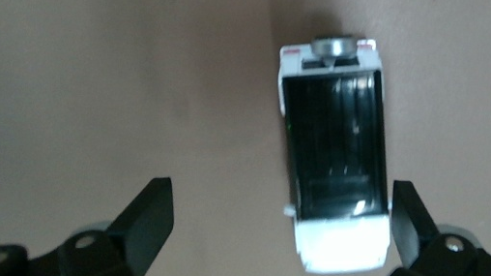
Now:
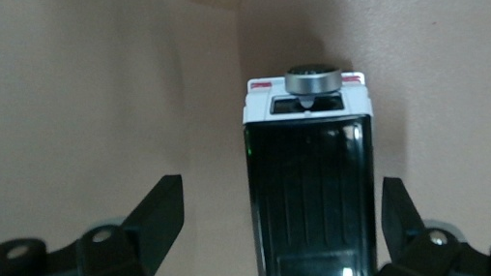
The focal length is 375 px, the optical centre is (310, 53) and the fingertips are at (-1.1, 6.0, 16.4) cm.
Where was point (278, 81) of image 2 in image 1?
[305, 48]
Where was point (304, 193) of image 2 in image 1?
[328, 133]
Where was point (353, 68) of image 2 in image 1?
[366, 37]
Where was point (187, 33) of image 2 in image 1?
[228, 11]
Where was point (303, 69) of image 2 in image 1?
[325, 36]
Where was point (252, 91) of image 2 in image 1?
[284, 56]
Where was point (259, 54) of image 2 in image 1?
[288, 27]
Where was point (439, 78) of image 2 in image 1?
[438, 46]
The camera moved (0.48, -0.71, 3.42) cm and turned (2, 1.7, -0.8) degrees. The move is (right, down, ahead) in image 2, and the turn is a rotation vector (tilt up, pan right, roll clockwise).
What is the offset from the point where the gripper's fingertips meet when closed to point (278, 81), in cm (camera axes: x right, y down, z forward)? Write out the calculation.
Match in image 1: (305, 48)
Lens distortion: small
With the camera's turn undone = (305, 48) rotated by (-2, -1.7, 0.8) degrees = (294, 61)
Shift in y = 61 − 81 = -20 px
Pixels from centre = 61 − 53 = 8 px
Depth = (focal length × move down − pixels from centre × move ahead) ÷ shift = (375 × (-0.71) − 8 × 3.42) ÷ (-20) = (-266.25 − 27.36) ÷ (-20) = -293.61 ÷ (-20) = 14.7 cm
Right of the camera = (x − centre x) × depth ÷ focal length = (278 − 310) × 14.7 ÷ 375 = -1.3 cm
Down from the camera = (y − centre y) × depth ÷ focal length = (81 − 53) × 14.7 ÷ 375 = 1.1 cm
Offset = (right, down, depth) − fingertips = (-1.3, 1.1, 14.7) − (-1.1, 6.0, 16.4) = (-0.2, -4.9, -1.7) cm
Would the fingertips close on that exact spot? no
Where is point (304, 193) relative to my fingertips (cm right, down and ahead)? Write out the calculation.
Match in image 1: (328, 133)
Lens distortion: small
With the camera's turn undone = (328, 133) rotated by (-2, -1.7, 0.8) degrees = (316, 147)
Shift in y = 147 − 193 = -46 px
Pixels from centre = 147 − 53 = 94 px
Depth = (focal length × move down − pixels from centre × move ahead) ÷ shift = (375 × (-0.71) − 94 × 3.42) ÷ (-46) = (-266.25 − 321.48) ÷ (-46) = -587.73 ÷ (-46) = 12.8 cm
Right of the camera = (x − centre x) × depth ÷ focal length = (304 − 310) × 12.8 ÷ 375 = -0.2 cm
Down from the camera = (y − centre y) × depth ÷ focal length = (193 − 53) × 12.8 ÷ 375 = 4.8 cm
Offset = (right, down, depth) − fingertips = (-0.2, 4.8, 12.8) − (-1.1, 6.0, 16.4) = (0.9, -1.2, -3.6) cm
Would the fingertips close on that exact spot? maybe
